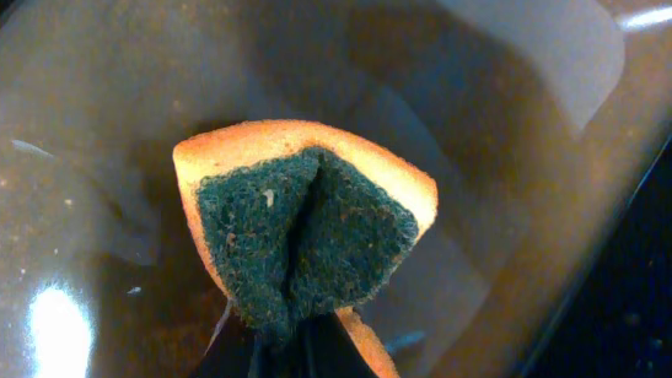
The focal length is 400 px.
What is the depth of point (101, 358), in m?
0.10
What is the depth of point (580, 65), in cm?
12.7
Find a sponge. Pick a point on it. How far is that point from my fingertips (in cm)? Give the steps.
Where the fingertips would meet: pixel (278, 306), depth: about 9.5 cm
Sponge: pixel (310, 206), depth: about 7.8 cm
Ahead = object depth - fingertip depth = 7.8 - 9.5 = -1.7 cm
Right of the fingertips: about 0.6 cm
Down from the fingertips: about -2.6 cm
Distance = sqrt(ahead^2 + right^2 + down^2) = sqrt((-1.7)^2 + 0.6^2 + (-2.6)^2) = 3.2 cm
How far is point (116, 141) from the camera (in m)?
0.10
